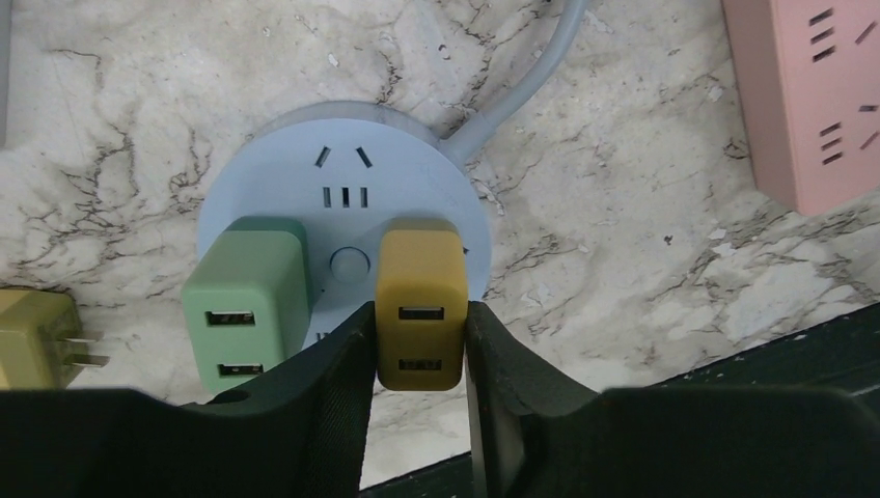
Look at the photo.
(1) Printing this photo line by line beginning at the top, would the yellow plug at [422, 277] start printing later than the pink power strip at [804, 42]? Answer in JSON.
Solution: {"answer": "yes"}
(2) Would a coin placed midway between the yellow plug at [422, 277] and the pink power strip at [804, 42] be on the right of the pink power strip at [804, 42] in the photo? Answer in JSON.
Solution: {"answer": "no"}
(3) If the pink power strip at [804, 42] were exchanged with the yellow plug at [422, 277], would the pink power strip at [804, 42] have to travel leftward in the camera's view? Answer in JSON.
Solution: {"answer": "yes"}
